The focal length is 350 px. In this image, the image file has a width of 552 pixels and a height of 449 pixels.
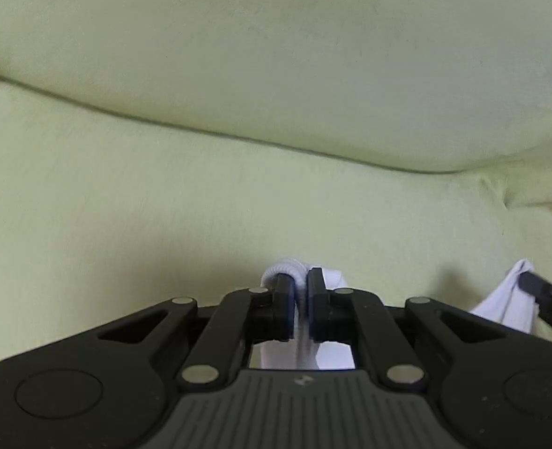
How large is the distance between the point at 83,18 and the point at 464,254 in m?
0.48

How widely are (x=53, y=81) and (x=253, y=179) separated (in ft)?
0.74

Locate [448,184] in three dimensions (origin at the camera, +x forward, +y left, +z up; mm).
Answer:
(467, -250, 55)

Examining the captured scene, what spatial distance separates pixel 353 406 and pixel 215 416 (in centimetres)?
2.4

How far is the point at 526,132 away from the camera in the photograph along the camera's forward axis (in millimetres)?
366

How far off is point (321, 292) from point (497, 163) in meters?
0.47

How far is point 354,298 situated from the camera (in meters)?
0.10

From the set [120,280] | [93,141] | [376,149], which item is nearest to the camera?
[120,280]

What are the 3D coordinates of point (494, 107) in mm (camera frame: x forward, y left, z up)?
(330, -249, 130)

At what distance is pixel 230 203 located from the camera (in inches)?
12.43

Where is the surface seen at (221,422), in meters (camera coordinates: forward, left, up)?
(0.052, 0.010, -0.033)

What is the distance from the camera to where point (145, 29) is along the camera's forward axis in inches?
9.38

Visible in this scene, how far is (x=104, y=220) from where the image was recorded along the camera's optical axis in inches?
10.40

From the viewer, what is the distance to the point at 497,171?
0.47 meters

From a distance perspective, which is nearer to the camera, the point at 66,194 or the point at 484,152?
the point at 66,194

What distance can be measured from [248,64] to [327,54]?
6.9 cm

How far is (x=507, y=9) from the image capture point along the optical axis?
221 mm

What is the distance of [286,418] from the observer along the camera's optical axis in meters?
0.05

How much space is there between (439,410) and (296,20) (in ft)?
0.89

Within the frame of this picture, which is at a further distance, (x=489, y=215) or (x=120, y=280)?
(x=489, y=215)

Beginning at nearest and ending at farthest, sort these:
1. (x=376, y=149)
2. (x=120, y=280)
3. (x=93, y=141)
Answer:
1. (x=120, y=280)
2. (x=93, y=141)
3. (x=376, y=149)

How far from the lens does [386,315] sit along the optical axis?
0.09 metres

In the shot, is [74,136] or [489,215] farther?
[489,215]
